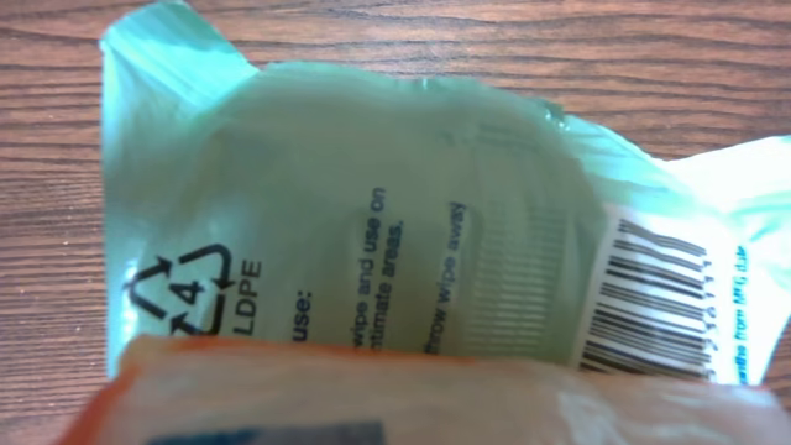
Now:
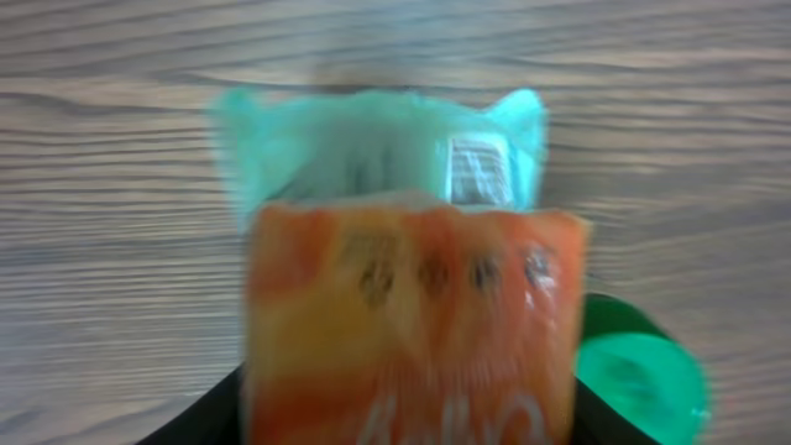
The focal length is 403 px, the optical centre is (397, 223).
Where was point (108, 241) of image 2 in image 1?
out of view
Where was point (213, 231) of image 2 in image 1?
[18, 207]
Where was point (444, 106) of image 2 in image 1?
[277, 63]
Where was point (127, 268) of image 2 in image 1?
out of view
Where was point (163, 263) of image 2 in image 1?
out of view
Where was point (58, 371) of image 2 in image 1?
out of view
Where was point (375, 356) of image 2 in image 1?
out of view
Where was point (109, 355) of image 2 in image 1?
out of view
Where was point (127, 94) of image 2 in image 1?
out of view
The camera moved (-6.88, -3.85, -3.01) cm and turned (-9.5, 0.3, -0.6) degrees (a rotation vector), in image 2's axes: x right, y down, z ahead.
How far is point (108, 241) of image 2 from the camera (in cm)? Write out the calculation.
Match in image 1: out of view, so can't triangulate
Depth by eye ≈ 18.7 cm
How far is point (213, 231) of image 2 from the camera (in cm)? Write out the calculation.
Match in image 1: (18, 207)
Lens distortion: small
With the camera's turn undone = (18, 207) rotated by (9.5, -0.3, 0.6) degrees = (6, 135)
Shift in x = 6 - 213 = -207 px
Pixels from centre = 6 - 397 = -391 px
Depth = (focal length · move right - pixels from centre · move ahead) / shift = (403 · (-6.88) - (-391) · (-3.01)) / (-207) = (-2772.64 - 1176.91) / (-207) = -3949.55 / (-207) = 19.1 cm
